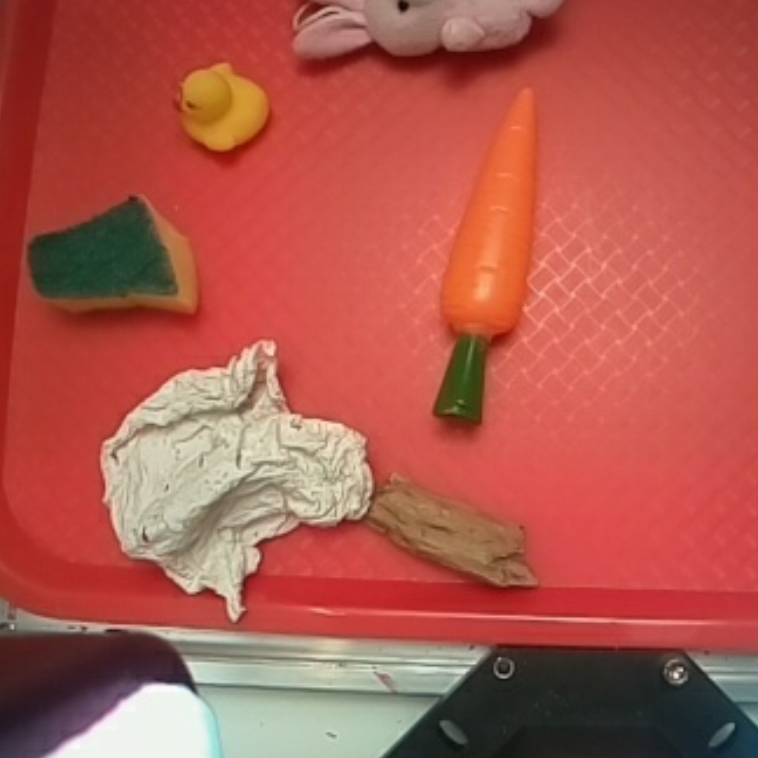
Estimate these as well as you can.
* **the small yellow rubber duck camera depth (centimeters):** 29.0
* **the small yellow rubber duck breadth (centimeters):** 3.1
